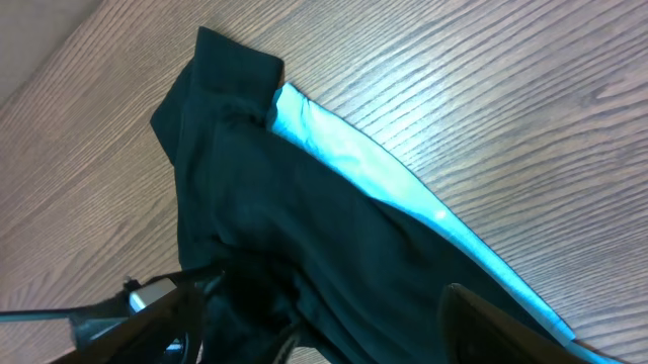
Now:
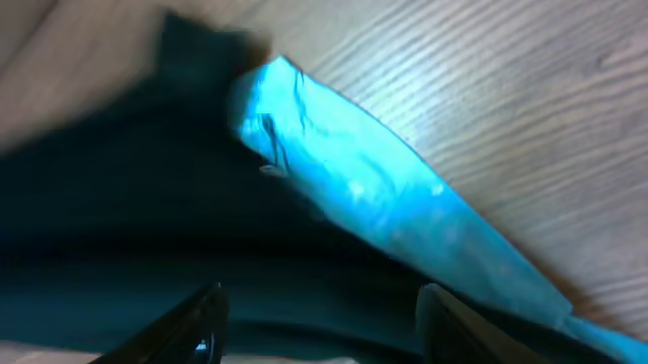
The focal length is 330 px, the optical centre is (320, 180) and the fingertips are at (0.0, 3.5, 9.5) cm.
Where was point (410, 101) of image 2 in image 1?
[413, 129]
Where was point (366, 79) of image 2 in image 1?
[370, 106]
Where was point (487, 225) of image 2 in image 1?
[489, 250]
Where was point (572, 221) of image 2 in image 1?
[573, 248]
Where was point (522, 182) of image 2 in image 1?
[523, 208]
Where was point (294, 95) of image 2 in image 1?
[300, 120]
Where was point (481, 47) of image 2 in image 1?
[482, 78]
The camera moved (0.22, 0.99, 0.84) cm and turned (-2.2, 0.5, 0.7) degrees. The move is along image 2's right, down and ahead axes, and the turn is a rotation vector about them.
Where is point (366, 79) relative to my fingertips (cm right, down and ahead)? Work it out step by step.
Match in image 1: (370, 106)
Lens distortion: small
Corrected for the turn = (370, 106) rotated by (2.2, -0.5, -0.7) degrees = (367, 92)
Parallax in y = 92 − 79 = 13 px
Pixels from centre = 92 − 180 = -88 px
Depth = (focal length × move down − pixels from centre × move ahead) / parallax = (330 × 0.99 − (-88) × 0.84) / 13 = (326.7 − (-73.92)) / 13 = 400.62 / 13 = 30.8 cm
Right of the camera = (x − centre x) × depth / focal length = (366 − 320) × 30.8 / 330 = 4.3 cm
Down from the camera = (y − centre y) × depth / focal length = (79 − 180) × 30.8 / 330 = -9.4 cm
Offset = (right, down, depth) − fingertips = (4.3, -9.4, 30.8) − (0.0, 3.5, 9.5) = (4.3, -12.9, 21.3) cm
Is that point where the fingertips would close? no
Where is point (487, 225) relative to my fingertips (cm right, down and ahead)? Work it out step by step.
Match in image 1: (489, 250)
Lens distortion: small, but there's too little parallax to triangulate reliably
Estimated depth ≈ 28.5 cm
Right of the camera = (x − centre x) × depth / focal length = (487 − 320) × 28.5 / 330 = 14.4 cm
Down from the camera = (y − centre y) × depth / focal length = (225 − 180) × 28.5 / 330 = 3.9 cm
Offset = (right, down, depth) − fingertips = (14.4, 3.9, 28.5) − (0.0, 3.5, 9.5) = (14.4, 0.4, 19.0) cm
Is that point where the fingertips would close? no
